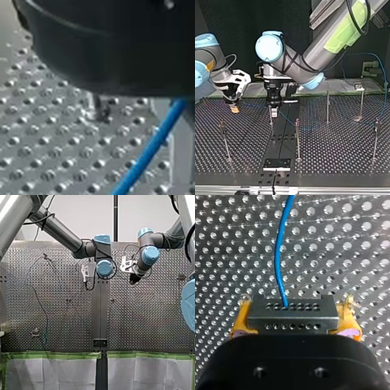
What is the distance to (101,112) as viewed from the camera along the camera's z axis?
391 mm

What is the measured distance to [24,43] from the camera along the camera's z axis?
474 mm

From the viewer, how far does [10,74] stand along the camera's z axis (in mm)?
444

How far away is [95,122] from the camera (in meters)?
0.39

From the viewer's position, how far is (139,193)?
13.20 inches

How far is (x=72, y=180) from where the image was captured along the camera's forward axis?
351mm

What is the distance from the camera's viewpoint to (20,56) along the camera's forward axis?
1.509 feet

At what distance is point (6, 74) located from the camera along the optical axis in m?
0.44
